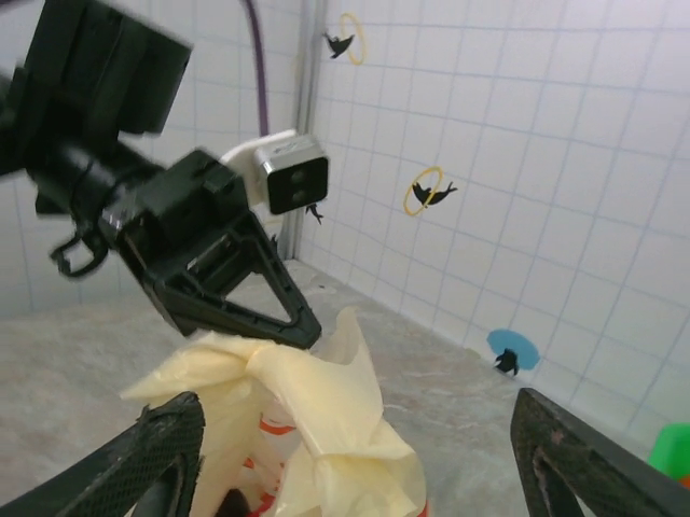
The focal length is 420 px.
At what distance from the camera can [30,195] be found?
641 mm

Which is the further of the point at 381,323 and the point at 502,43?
the point at 381,323

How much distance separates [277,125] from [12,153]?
720mm

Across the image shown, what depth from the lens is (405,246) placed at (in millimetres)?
830

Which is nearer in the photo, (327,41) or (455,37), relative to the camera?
(455,37)

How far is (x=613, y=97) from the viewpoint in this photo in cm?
55.3

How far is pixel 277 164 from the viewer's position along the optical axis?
243mm

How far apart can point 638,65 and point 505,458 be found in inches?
20.52

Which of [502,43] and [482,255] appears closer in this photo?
[502,43]

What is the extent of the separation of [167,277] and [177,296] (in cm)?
1.1

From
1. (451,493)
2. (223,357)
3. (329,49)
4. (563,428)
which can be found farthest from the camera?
(329,49)

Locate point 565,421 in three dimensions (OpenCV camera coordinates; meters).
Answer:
(0.038, 0.029, 0.074)

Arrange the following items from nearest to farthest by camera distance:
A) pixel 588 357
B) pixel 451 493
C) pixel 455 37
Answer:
pixel 451 493
pixel 588 357
pixel 455 37

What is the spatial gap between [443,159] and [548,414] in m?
0.704

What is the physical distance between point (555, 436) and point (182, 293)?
0.177 metres

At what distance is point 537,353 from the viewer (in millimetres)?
679

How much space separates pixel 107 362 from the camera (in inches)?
22.56

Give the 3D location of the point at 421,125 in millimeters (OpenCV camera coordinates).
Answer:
(130, -241, 759)

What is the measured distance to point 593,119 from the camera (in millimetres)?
573

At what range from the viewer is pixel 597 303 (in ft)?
1.985

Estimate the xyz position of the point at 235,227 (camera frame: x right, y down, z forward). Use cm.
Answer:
(-6.1, -1.7, 22.6)

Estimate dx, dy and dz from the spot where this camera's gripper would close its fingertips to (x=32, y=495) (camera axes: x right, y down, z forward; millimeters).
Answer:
(-44, -3, -39)

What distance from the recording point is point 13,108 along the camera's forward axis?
0.228 m

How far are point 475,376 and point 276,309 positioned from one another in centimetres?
36.2

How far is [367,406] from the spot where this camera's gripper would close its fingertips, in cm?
8.1

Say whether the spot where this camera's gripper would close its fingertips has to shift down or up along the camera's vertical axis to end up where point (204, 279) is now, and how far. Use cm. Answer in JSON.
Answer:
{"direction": "up", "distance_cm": 2.4}

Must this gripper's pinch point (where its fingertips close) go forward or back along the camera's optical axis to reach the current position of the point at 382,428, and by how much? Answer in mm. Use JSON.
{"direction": "forward", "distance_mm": 70}
